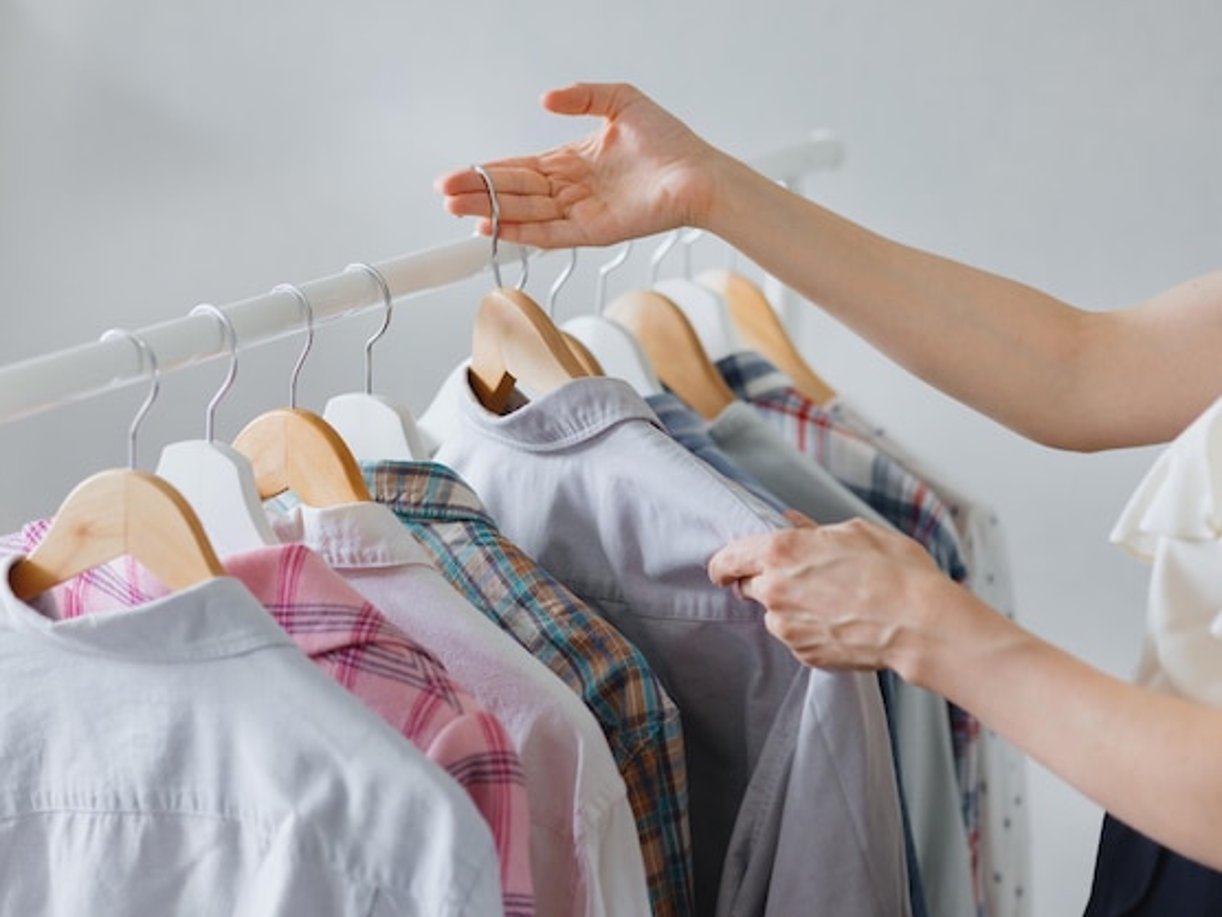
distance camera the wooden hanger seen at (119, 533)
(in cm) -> 197.2 centimeters
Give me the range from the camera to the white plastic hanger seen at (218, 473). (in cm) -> 205.7 centimeters
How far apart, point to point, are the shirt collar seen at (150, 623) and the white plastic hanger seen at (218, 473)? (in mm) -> 167 millimeters
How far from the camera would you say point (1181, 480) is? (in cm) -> 205.8 centimeters
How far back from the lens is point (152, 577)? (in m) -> 1.987 meters
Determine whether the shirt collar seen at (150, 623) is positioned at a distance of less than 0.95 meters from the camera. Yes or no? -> No
